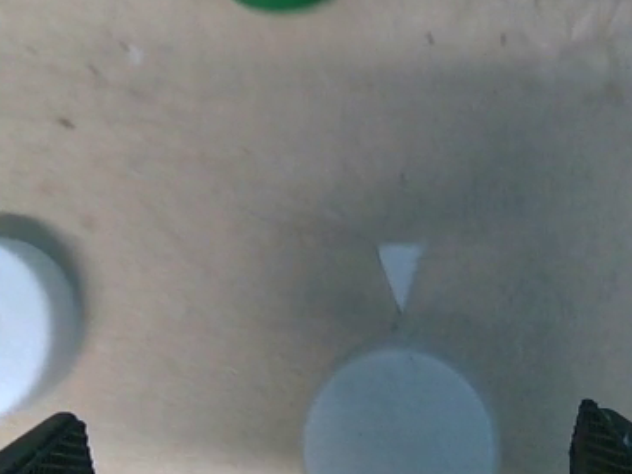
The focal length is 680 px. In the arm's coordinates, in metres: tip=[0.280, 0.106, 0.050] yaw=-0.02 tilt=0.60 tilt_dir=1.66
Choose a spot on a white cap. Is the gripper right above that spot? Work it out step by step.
White cap: at (399, 445)
Where the gripper would land: (346, 407)
Error right in the picture ≈ 0.009 m
Error up in the picture ≈ -0.007 m
Picture right, in the arm's axes = (cos(yaw), sin(yaw)) = (cos(-0.02), sin(-0.02)) = (1.000, -0.020)
Picture up, in the arm's axes = (-sin(yaw), cos(yaw)) = (0.020, 1.000)
Move = error right × picture right + error up × picture up = 0.009 × (1.000, -0.020) + (-0.007) × (0.020, 1.000) = (0.009, -0.007) m
Goal = tip + move = (0.280, 0.106) + (0.009, -0.007) = (0.289, 0.099) m
Distance to move = √(0.009² + (-0.007)²) = 0.011 m
Lined up (within 0.02 m)? 0.011 < 0.02, so yes
